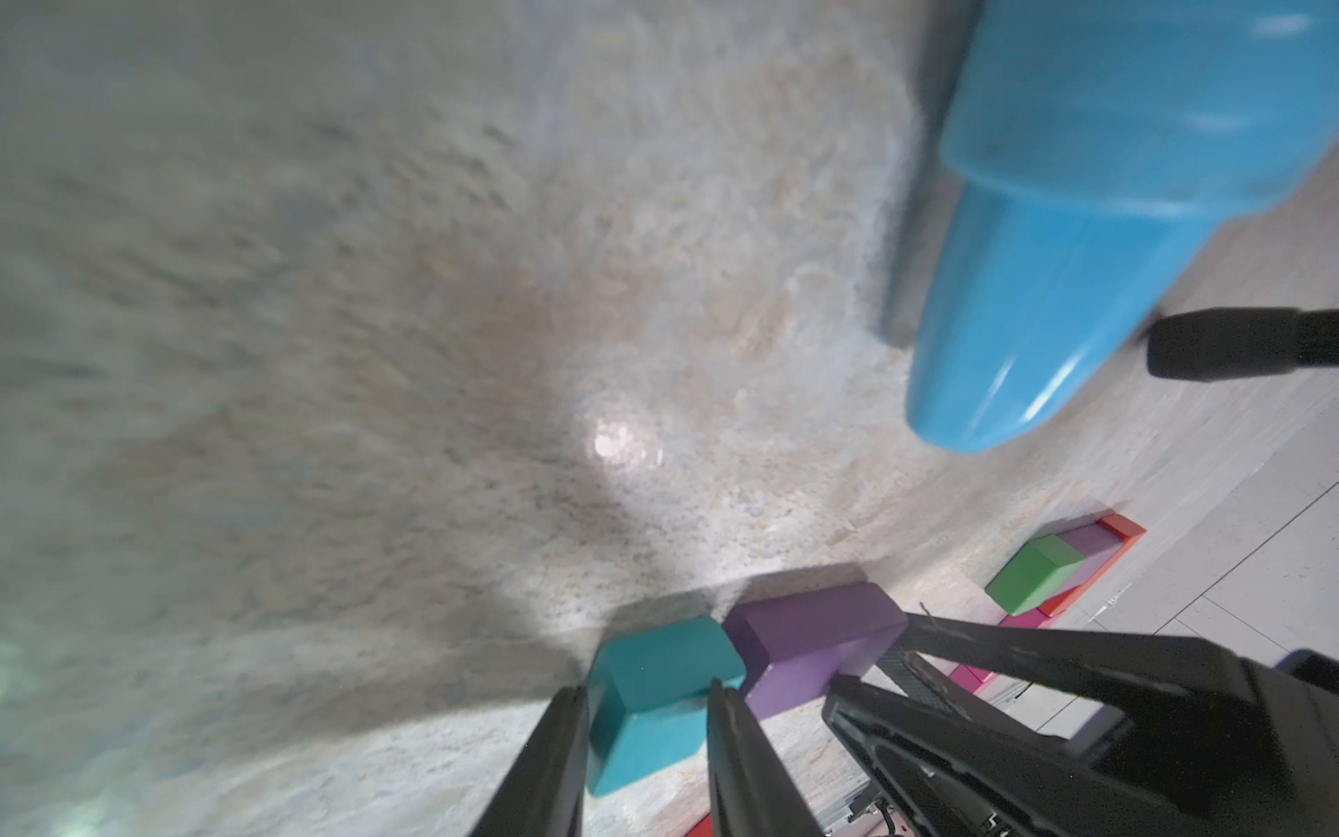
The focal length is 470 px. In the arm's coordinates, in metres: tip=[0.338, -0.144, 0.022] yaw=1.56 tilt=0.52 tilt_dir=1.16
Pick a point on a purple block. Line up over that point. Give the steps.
Purple block: at (806, 637)
Spot straight below the gripper: (651, 703)
Gap right in the picture ≈ 0.041 m
Gap up in the picture ≈ -0.007 m (measured in the arm's xy plane; from this camera angle, the point appears above the landing spot)
Picture right, in the arm's axes = (cos(yaw), sin(yaw)) = (cos(1.56), sin(1.56)) = (0.011, 1.000)
Picture up, in the arm's axes = (-sin(yaw), cos(yaw)) = (-1.000, 0.011)
Move = gap right × picture right + gap up × picture up = 0.041 × (0.011, 1.000) + (-0.007) × (-1.000, 0.011) = (0.007, 0.041) m
New position = tip + move = (0.338, -0.144) + (0.007, 0.041) = (0.345, -0.103) m
Length of the move = √(0.007² + 0.041²) = 0.042 m
Already lined up (within 0.02 m)? 0.042 ≥ 0.02, so no
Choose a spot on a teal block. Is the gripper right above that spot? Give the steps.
Teal block: at (653, 672)
Spot straight below the gripper: (651, 703)
Gap right in the picture ≈ 0.002 m
Gap up in the picture ≈ 0.008 m
Picture right, in the arm's axes = (cos(yaw), sin(yaw)) = (cos(1.56), sin(1.56)) = (0.011, 1.000)
Picture up, in the arm's axes = (-sin(yaw), cos(yaw)) = (-1.000, 0.011)
Move = gap right × picture right + gap up × picture up = 0.002 × (0.011, 1.000) + 0.008 × (-1.000, 0.011) = (-0.008, 0.002) m
New position = tip + move = (0.338, -0.144) + (-0.008, 0.002) = (0.330, -0.142) m
Length of the move = √((-0.008)² + 0.002²) = 0.008 m
Lined up (within 0.02 m)? 0.008 < 0.02, so yes
